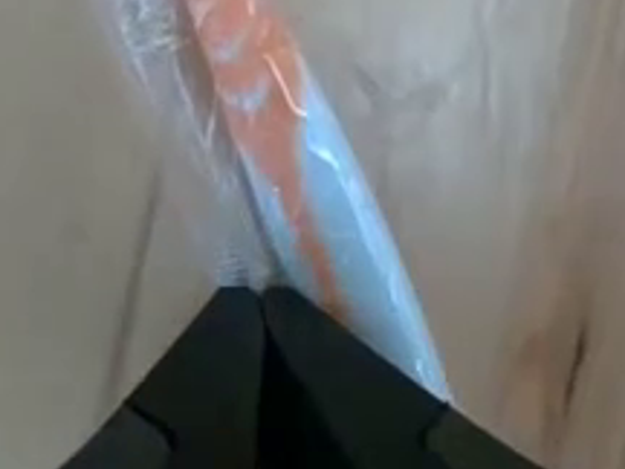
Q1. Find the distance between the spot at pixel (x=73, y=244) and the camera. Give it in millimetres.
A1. 105 millimetres.

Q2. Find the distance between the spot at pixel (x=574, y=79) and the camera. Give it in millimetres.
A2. 114 millimetres.

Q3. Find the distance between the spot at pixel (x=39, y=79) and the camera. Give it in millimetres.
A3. 102 millimetres.

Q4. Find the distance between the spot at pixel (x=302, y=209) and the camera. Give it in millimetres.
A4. 108 millimetres.

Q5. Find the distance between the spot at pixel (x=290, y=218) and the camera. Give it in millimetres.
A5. 108 millimetres.

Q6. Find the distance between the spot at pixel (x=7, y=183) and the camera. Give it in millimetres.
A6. 103 millimetres.

